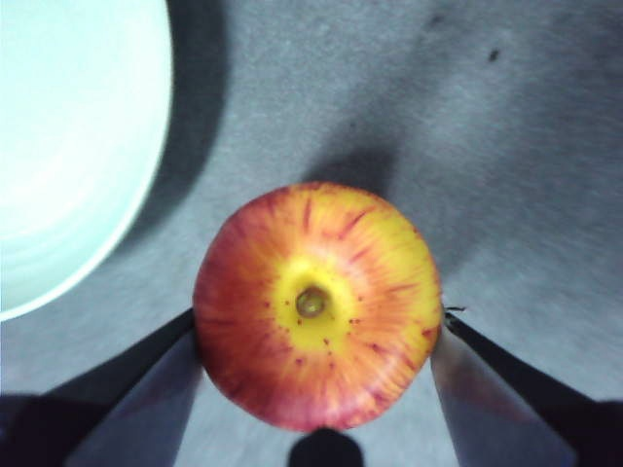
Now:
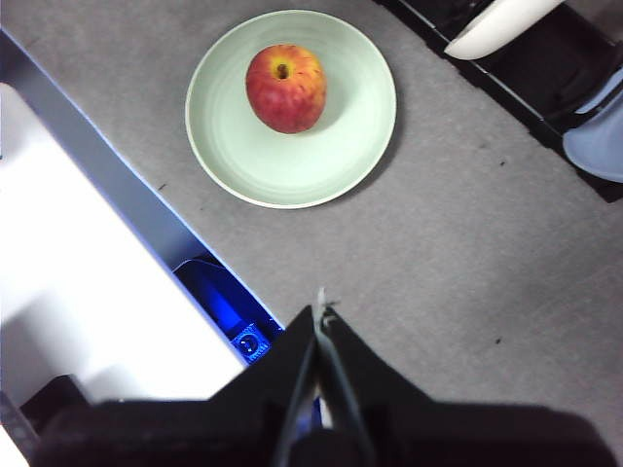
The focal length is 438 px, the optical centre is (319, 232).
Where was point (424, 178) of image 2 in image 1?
[313, 147]
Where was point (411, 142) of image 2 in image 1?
[258, 59]
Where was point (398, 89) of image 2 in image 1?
out of view
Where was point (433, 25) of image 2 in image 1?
out of view
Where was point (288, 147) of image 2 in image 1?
out of view
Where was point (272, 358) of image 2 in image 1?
on the gripper
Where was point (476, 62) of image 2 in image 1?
out of view
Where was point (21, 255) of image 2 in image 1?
out of view
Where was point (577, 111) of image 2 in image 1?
out of view
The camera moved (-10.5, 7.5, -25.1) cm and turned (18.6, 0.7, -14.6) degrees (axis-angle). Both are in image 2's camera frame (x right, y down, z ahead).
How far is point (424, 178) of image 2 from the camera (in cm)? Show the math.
Same point in image 1: (313, 147)
Lens distortion: small
With the camera's turn undone = (313, 147) rotated by (-18.6, -0.7, 14.6) degrees = (311, 290)
Shift in x = 311 − 424 = -113 px
Pixels from centre = 311 − 319 = -8 px
Depth = (focal length × move right − pixels from centre × move ahead) ÷ shift = (438 × (-10.5) − (-8) × (-25.1)) ÷ (-113) = (-4599 − 200.8) ÷ (-113) = -4799.8 ÷ (-113) = 42.5 cm
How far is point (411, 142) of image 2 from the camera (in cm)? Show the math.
Same point in image 1: (258, 59)
Lens distortion: small
With the camera's turn undone = (258, 59) rotated by (-18.6, -0.7, 14.6) degrees = (282, 198)
Shift in x = 282 − 411 = -129 px
Pixels from centre = 282 − 319 = -37 px
Depth = (focal length × move right − pixels from centre × move ahead) ÷ shift = (438 × (-10.5) − (-37) × (-25.1)) ÷ (-129) = (-4599 − 928.7) ÷ (-129) = -5527.7 ÷ (-129) = 42.9 cm
